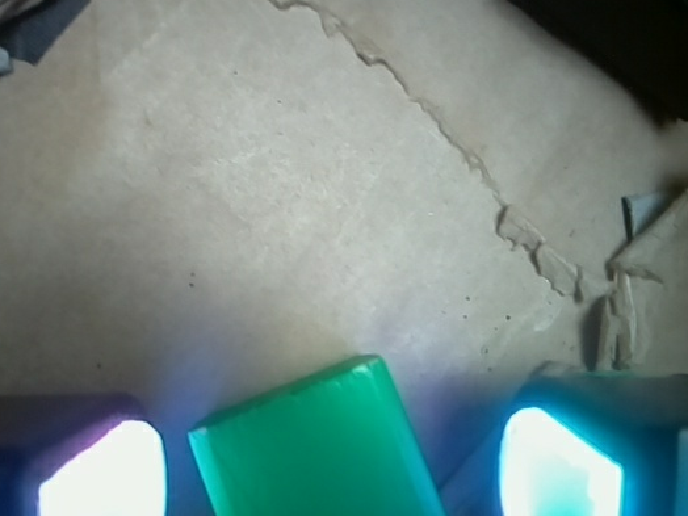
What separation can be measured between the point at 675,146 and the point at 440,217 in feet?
0.187

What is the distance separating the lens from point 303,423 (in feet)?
0.187

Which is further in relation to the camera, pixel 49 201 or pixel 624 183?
pixel 624 183

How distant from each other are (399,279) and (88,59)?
0.062m

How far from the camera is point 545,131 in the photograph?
85mm

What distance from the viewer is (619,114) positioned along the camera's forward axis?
0.089 meters

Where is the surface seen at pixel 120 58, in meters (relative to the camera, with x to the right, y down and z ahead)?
(-0.035, -0.031, 0.065)

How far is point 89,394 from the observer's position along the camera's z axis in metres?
0.061

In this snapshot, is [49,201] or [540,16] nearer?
[49,201]

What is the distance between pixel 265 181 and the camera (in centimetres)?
7.1

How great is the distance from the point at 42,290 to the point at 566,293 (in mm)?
91

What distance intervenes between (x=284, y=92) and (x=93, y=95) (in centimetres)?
3.0

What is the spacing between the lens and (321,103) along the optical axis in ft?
0.243

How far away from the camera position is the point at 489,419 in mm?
80

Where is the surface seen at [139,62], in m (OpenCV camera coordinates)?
(-0.032, -0.031, 0.065)

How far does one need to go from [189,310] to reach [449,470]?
54mm

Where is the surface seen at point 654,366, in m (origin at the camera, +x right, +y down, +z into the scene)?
(0.062, 0.022, 0.085)

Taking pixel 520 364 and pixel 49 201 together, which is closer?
pixel 49 201

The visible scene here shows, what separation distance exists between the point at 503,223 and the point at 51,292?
0.077m

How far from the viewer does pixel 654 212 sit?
0.290 feet

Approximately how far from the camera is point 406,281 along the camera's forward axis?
0.077 metres
